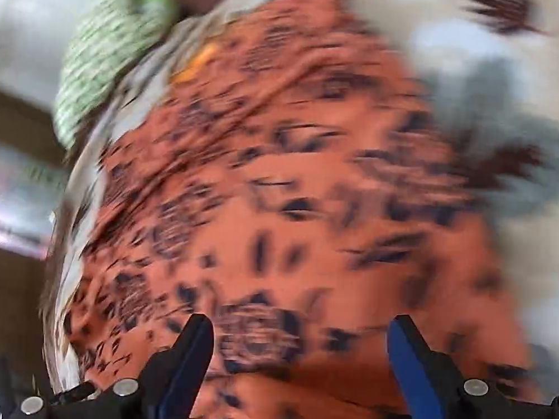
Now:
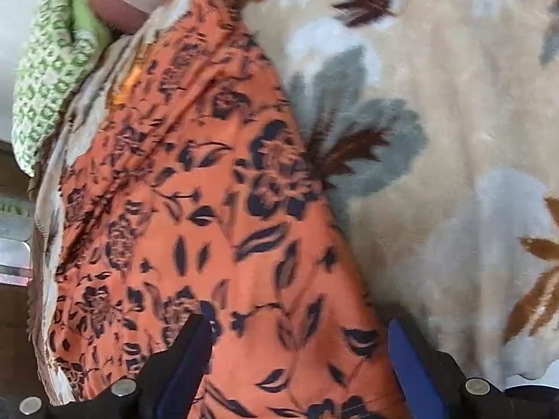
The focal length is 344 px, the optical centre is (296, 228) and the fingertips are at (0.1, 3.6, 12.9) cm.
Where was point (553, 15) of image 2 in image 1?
out of view
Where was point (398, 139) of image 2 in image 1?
[556, 162]
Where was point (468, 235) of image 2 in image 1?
out of view
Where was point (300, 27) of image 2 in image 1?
[429, 24]
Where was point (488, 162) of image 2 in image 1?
out of view
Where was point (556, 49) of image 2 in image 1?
out of view
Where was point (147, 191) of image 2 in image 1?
[220, 173]
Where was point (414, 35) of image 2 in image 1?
out of view
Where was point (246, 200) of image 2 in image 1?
[371, 197]
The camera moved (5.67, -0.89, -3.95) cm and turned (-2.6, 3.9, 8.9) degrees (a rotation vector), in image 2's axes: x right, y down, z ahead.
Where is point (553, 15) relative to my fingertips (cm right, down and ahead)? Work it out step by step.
In image 1: out of view, so can't triangulate
Depth by eye ≈ 12.1 cm
Right of the camera ≈ 14.2 cm
Down from the camera ≈ -11.8 cm
From the fingertips = (right, down, depth) - fingertips = (14.2, -11.8, 12.1) - (0.1, 3.6, 12.9) = (14.1, -15.4, -0.8) cm
Between the fingers? no
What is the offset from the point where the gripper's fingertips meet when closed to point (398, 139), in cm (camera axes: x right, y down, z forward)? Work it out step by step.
In image 1: (556, 162)
Lens distortion: too large to triangulate
Depth by eye ≈ 17.5 cm
Right of the camera ≈ 5.5 cm
Down from the camera ≈ -4.8 cm
From the fingertips = (right, down, depth) - fingertips = (5.5, -4.8, 17.5) - (0.1, 3.6, 12.9) = (5.4, -8.4, 4.6) cm
Between the fingers? no
